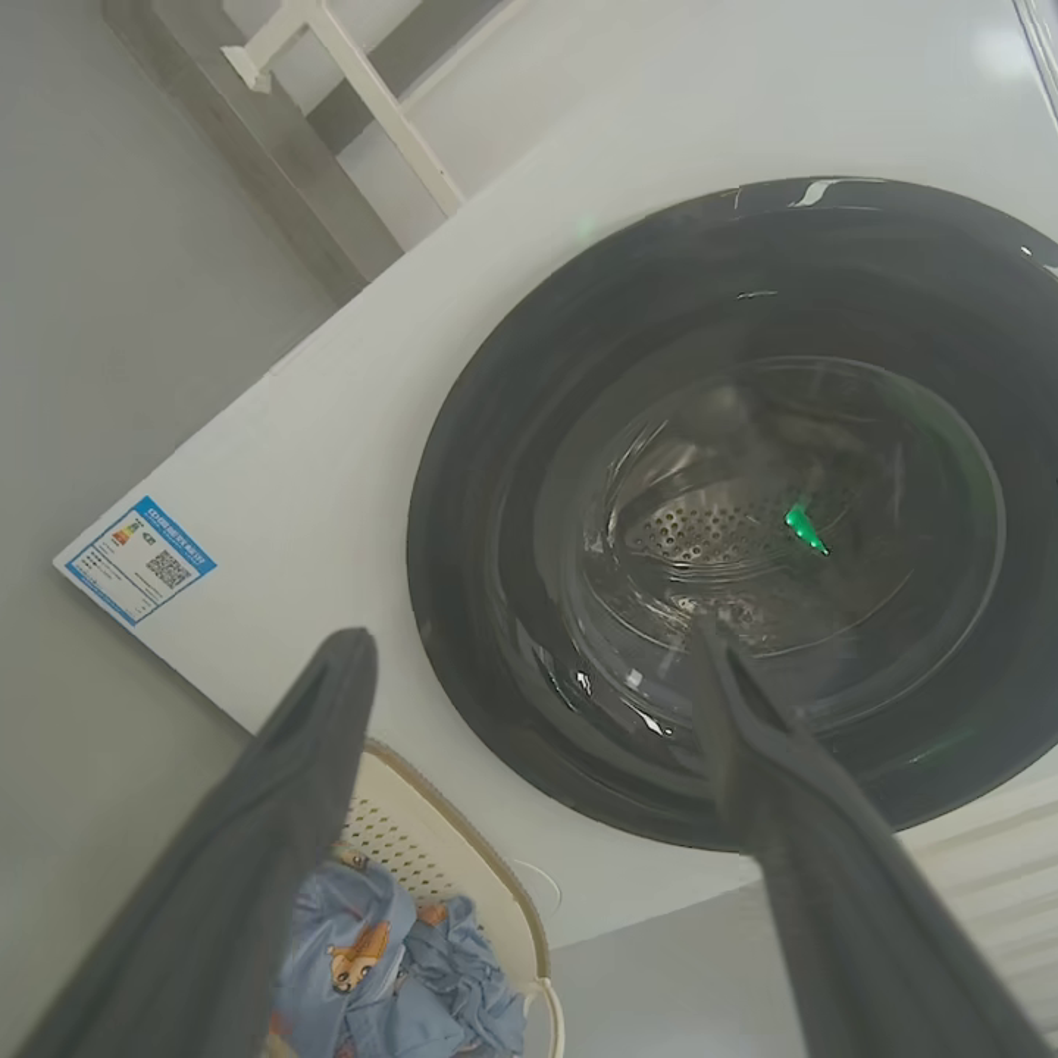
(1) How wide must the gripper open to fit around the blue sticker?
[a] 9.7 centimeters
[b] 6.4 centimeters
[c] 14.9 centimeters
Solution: b
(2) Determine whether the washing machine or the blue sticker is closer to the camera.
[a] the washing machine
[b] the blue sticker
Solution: a
